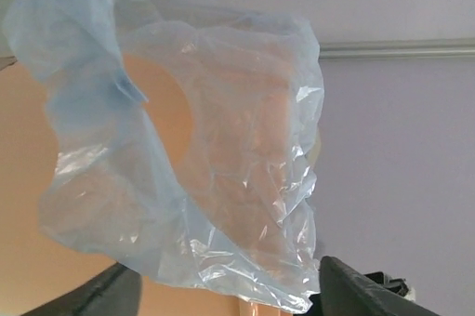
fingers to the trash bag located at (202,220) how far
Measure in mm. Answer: 27mm
